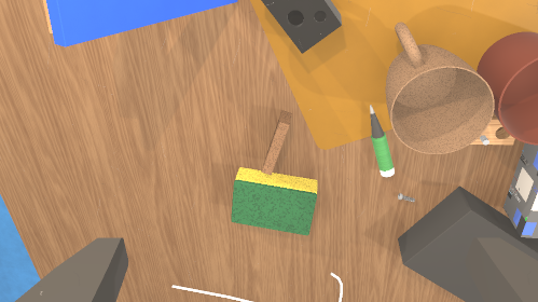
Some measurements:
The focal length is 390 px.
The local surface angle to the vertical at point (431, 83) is 90°.
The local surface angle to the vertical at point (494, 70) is 5°.
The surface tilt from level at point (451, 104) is 82°.
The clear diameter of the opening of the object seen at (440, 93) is 3.3 inches.
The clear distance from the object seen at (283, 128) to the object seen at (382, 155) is 3.5 inches.
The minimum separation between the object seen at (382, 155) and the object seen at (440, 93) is 0.9 inches.
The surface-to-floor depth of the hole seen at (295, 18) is 0.4 inches.
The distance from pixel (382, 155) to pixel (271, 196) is 5.6 inches.
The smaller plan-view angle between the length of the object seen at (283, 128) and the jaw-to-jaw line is 74°.
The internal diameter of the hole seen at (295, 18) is 0.6 inches.
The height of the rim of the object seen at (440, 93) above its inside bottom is 3.4 inches.
